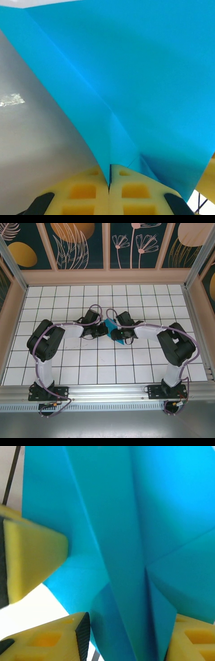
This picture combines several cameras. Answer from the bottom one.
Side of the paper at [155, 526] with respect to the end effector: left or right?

right

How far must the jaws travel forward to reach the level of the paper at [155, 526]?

2.1 cm

